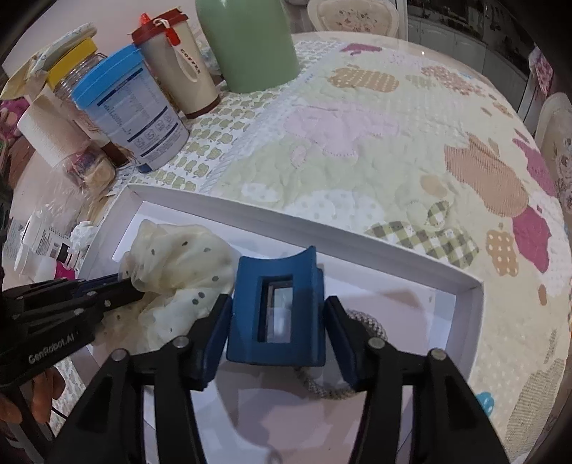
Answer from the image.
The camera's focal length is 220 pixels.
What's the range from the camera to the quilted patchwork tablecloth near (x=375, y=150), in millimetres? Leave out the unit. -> 179
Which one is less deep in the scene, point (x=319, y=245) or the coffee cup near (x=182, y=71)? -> point (x=319, y=245)
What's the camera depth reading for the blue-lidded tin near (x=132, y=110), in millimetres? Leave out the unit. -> 176
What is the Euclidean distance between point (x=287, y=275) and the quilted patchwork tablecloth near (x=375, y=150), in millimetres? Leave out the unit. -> 152
